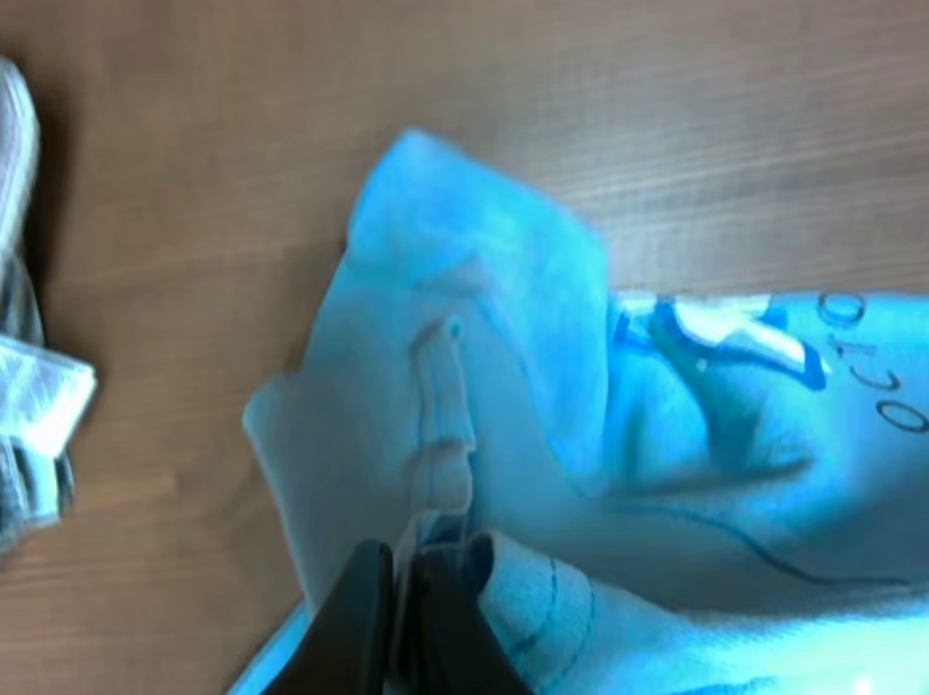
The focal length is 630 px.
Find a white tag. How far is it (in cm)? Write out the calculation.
Position in the image: (26, 387)
Opposite edges: (4, 436), (34, 346)
Span in the image = √((34 − 4)² + (436 − 346)²) = 95 px
Physical span ≈ 3.8 cm
Distance = focal length × physical span / span in the image = 630 × 3.8 / 95 = 25.2 cm
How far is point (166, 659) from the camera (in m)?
0.295
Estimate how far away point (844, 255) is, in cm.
24.8
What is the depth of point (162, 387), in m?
0.284
